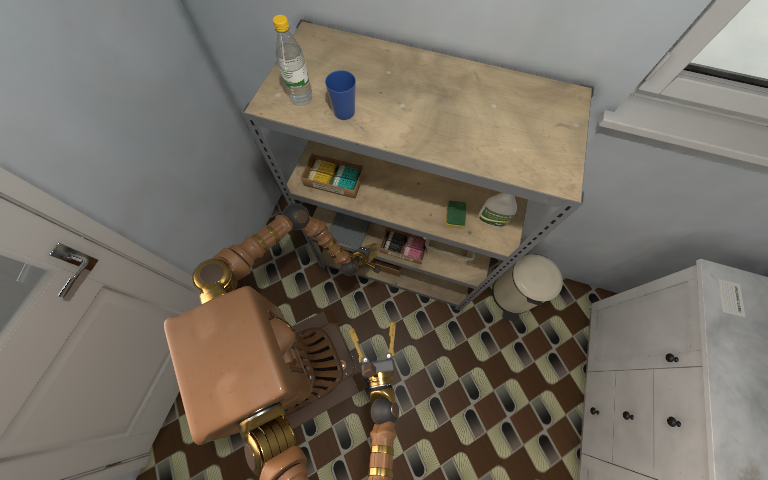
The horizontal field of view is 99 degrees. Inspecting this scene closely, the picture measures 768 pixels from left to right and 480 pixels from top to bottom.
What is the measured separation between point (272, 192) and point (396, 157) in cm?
149.7

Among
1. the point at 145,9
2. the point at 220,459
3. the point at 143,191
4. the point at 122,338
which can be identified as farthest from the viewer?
the point at 220,459

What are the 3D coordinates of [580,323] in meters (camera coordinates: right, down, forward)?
(1.164, 0.495, 1.965)

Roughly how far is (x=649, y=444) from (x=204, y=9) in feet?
7.421

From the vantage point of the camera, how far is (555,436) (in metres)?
1.733

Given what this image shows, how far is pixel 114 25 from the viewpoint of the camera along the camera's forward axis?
944mm

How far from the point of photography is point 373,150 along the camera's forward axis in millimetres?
862

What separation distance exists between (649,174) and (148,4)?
5.685 feet

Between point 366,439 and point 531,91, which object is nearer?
point 531,91

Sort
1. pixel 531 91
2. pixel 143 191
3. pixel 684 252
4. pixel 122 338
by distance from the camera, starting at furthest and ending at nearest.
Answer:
1. pixel 684 252
2. pixel 122 338
3. pixel 143 191
4. pixel 531 91

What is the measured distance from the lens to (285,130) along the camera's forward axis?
903 millimetres

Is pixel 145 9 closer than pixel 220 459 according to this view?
Yes

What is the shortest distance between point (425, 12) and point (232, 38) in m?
0.728

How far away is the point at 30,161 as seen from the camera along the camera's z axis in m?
0.846

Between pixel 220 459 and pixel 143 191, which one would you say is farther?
pixel 220 459

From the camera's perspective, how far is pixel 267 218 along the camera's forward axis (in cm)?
218.5

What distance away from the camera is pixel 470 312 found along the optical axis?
1.981 meters

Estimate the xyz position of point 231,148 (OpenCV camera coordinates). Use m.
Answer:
(-0.742, -0.445, 1.613)

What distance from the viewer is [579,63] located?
0.902 m

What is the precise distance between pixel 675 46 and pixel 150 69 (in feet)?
5.043

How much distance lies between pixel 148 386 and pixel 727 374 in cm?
229.9

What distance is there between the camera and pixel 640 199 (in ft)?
4.203

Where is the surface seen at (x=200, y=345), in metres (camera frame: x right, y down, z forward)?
(-0.464, 0.267, 0.838)
